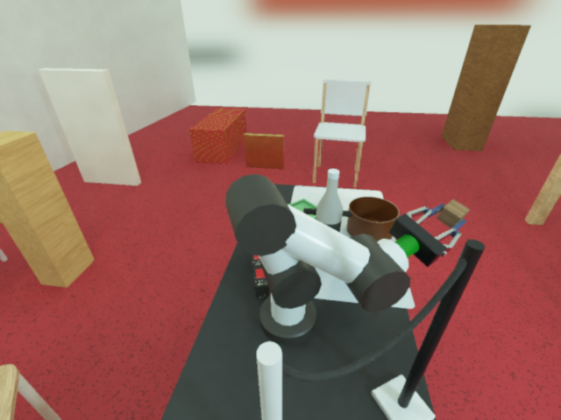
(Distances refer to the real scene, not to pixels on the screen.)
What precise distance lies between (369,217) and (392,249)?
1.803ft

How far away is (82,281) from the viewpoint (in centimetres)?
174.5

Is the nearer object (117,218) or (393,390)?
(393,390)

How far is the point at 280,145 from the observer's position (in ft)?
9.555

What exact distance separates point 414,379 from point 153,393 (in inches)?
44.65

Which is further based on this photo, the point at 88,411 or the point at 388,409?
the point at 88,411

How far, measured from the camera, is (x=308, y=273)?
0.596 metres

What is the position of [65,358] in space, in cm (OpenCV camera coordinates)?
(-98.5, 68.0, 134.6)

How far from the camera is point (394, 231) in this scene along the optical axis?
69.7cm

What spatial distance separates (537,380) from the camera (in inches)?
49.56

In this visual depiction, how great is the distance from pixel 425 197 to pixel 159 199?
7.574 feet

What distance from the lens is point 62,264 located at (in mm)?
1657

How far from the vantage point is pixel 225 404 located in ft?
1.933

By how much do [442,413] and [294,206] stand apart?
3.286 feet

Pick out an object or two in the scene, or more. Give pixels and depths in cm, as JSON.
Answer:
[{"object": "block", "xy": [452, 213], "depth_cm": 70.8}, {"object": "pot", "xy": [368, 213], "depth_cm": 112.9}]

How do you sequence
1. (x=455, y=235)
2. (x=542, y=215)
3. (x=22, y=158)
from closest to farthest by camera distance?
(x=455, y=235)
(x=22, y=158)
(x=542, y=215)

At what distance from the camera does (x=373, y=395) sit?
595mm

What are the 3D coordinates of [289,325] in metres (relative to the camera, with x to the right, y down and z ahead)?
(0.022, 0.277, 0.701)
